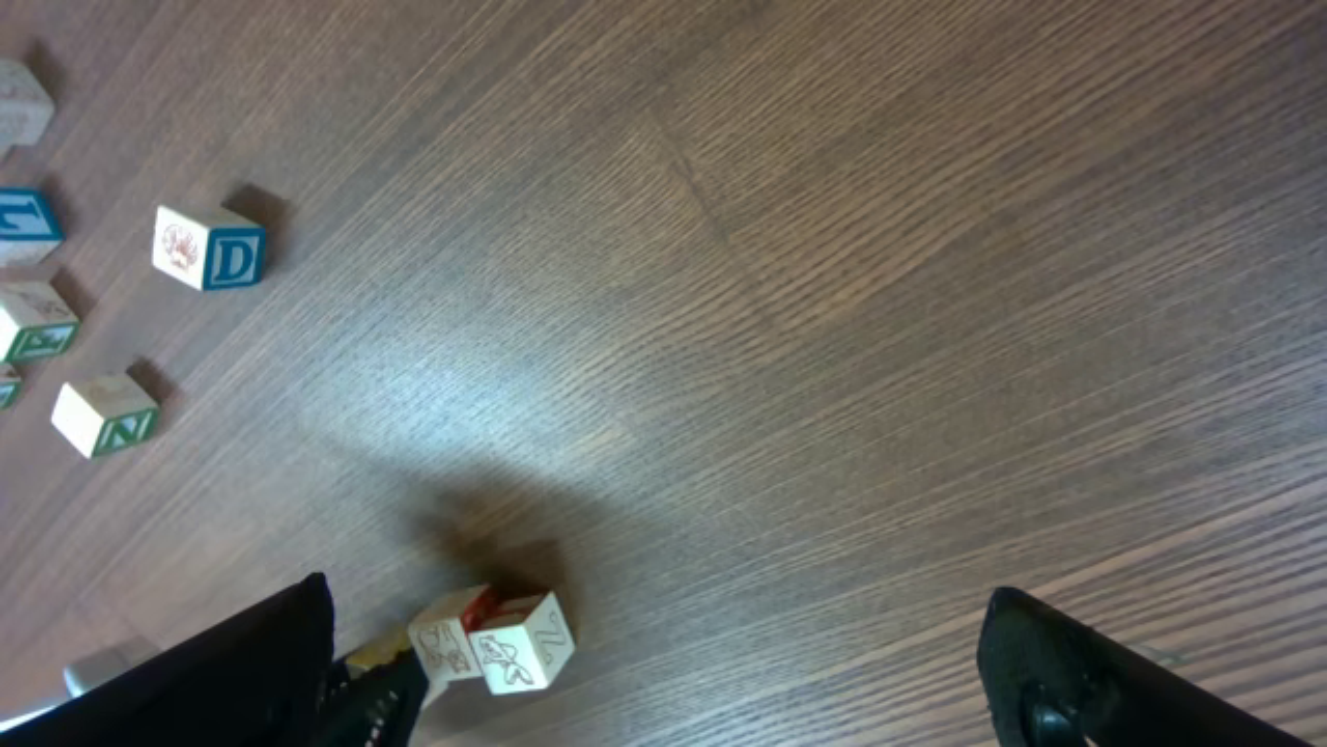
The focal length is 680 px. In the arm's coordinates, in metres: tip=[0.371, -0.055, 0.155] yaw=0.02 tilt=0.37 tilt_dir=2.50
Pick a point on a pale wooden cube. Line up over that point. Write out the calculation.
Pale wooden cube: at (523, 642)
Where the gripper would land: (790, 379)
Offset right in the image ≈ -0.102 m
Offset up in the image ≈ -0.115 m
Image right, in the arm's axes = (cos(yaw), sin(yaw)) = (cos(0.02), sin(0.02)) = (1.000, 0.020)
Image up, in the arm's axes = (-sin(yaw), cos(yaw)) = (-0.020, 1.000)
Move = offset right × image right + offset up × image up = -0.102 × (1.000, 0.020) + (-0.115) × (-0.020, 1.000) = (-0.100, -0.117) m
Target = tip + move = (0.371, -0.055) + (-0.100, -0.117) = (0.271, -0.172) m
Distance to move = √((-0.100)² + (-0.117)²) = 0.154 m
Already lined up (within 0.02 m)? 0.154 ≥ 0.02, so no
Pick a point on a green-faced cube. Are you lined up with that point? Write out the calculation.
Green-faced cube: at (108, 413)
Where the gripper would land: (790, 379)
Offset right in the image ≈ -0.342 m
Offset up in the image ≈ -0.038 m
Image right, in the arm's axes = (cos(yaw), sin(yaw)) = (cos(0.02), sin(0.02)) = (1.000, 0.020)
Image up, in the arm's axes = (-sin(yaw), cos(yaw)) = (-0.020, 1.000)
Move = offset right × image right + offset up × image up = -0.342 × (1.000, 0.020) + (-0.038) × (-0.020, 1.000) = (-0.341, -0.045) m
Target = tip + move = (0.371, -0.055) + (-0.341, -0.045) = (0.030, -0.100) m
Distance to move = √((-0.341)² + (-0.045)²) = 0.344 m
Lined up (within 0.02 m)? 0.344 ≥ 0.02, so no
